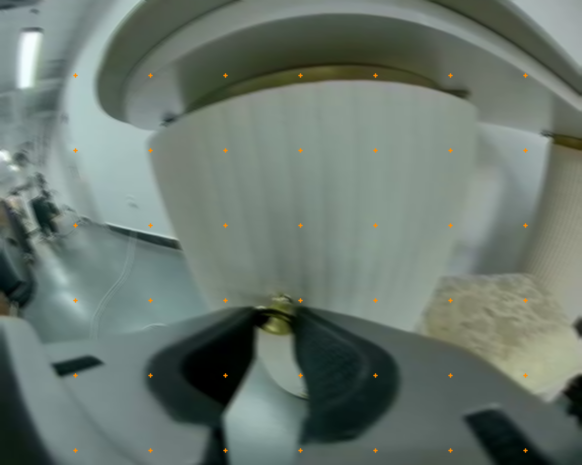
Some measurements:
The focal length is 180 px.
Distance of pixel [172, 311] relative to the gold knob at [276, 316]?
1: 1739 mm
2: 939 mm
2: 939 mm
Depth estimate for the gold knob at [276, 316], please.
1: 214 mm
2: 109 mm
2: 109 mm
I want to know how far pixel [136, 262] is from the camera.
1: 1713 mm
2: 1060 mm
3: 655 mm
2: 1060 mm
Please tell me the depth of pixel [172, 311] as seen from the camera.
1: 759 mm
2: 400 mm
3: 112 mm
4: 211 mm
1: 759 mm
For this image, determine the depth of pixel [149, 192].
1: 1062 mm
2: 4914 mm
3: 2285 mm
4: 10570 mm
1: 1062 mm
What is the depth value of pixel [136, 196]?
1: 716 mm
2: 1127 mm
2: 1127 mm
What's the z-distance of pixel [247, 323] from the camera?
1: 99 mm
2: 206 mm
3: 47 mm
1: 99 mm
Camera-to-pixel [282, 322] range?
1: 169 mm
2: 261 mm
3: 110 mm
3: 110 mm
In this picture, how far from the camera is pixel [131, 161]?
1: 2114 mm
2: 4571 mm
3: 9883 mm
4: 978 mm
4: 978 mm
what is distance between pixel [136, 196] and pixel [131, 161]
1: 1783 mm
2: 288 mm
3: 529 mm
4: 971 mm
2: 288 mm
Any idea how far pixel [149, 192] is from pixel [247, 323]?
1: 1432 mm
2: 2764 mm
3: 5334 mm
1: 1432 mm
